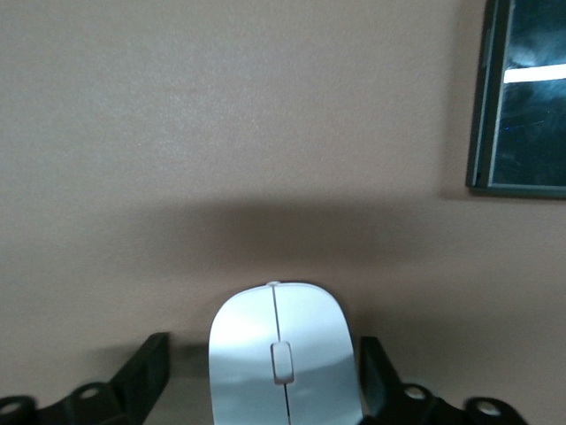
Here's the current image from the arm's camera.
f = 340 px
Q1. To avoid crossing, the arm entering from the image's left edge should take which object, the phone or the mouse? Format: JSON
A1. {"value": "the mouse"}

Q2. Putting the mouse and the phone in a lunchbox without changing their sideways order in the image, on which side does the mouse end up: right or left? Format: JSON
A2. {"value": "left"}

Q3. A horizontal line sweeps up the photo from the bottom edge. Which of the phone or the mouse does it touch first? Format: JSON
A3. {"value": "the mouse"}

